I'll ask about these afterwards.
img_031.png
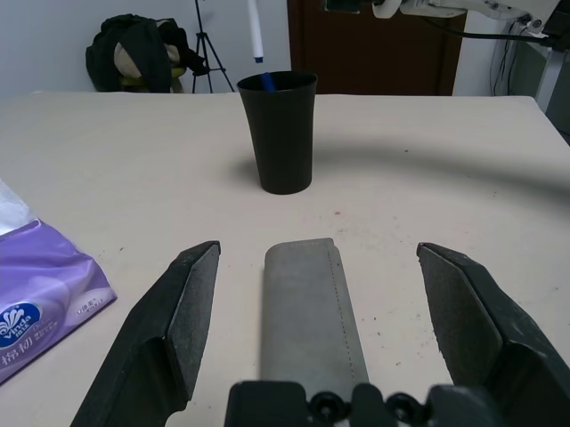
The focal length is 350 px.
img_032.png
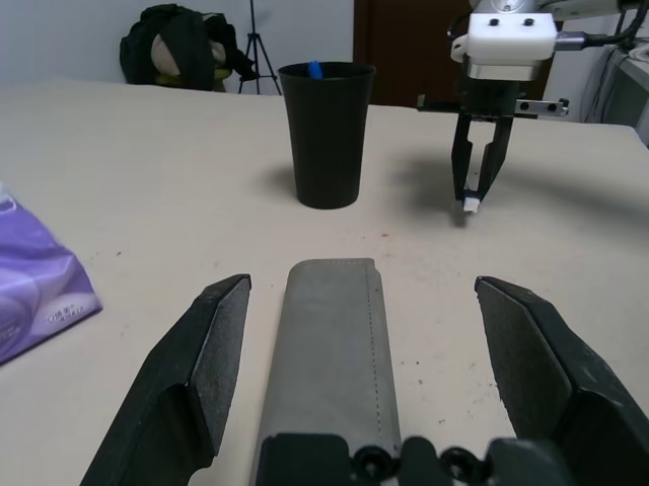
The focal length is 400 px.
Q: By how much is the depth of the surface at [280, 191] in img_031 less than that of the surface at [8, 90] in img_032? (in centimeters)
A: 45.5 cm.
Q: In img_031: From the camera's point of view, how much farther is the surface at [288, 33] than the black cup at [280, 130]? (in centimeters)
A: About 176.9 cm.
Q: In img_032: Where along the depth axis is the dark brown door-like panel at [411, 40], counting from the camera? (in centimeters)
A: About 190.9 cm.
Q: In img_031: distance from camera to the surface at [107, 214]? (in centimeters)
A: About 37.7 cm.
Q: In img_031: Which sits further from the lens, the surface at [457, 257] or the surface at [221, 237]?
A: The surface at [221, 237].
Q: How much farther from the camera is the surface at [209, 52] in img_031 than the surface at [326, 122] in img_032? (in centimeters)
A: 194.9 cm.
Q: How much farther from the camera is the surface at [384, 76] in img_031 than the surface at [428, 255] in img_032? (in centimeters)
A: 167.1 cm.
